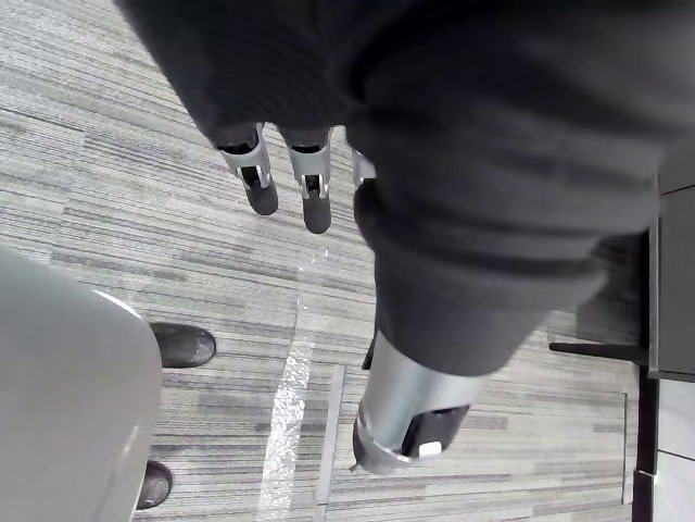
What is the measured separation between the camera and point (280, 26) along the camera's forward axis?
0.05m

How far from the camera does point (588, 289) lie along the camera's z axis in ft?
0.20

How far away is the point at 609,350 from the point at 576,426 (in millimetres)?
276

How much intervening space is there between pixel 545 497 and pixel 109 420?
99.1 cm

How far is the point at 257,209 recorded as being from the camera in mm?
164

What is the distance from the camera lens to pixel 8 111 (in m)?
0.46

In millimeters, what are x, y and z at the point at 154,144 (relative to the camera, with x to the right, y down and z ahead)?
(-328, -211, 535)

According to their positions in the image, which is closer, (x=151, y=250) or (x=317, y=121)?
(x=317, y=121)

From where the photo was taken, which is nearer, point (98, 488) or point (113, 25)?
point (98, 488)

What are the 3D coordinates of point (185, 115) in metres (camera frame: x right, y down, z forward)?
(-0.291, -0.268, 0.557)

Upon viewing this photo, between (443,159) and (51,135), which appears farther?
(51,135)

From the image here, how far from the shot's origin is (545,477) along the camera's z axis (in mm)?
821

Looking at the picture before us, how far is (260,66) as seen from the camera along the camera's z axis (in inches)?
2.38

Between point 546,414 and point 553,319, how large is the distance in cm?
24.5

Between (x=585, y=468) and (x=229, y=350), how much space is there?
97.6cm

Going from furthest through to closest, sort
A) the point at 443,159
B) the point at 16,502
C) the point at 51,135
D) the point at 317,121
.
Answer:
1. the point at 51,135
2. the point at 16,502
3. the point at 317,121
4. the point at 443,159

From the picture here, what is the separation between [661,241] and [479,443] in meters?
0.56

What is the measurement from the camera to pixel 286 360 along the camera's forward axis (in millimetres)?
585

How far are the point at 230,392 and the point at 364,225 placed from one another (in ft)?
1.85

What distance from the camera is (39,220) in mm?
467

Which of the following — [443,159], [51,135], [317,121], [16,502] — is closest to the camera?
[443,159]

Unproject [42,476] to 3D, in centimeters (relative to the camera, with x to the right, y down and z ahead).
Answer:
(-14.0, 9.0, 14.5)

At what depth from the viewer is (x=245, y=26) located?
5.3cm
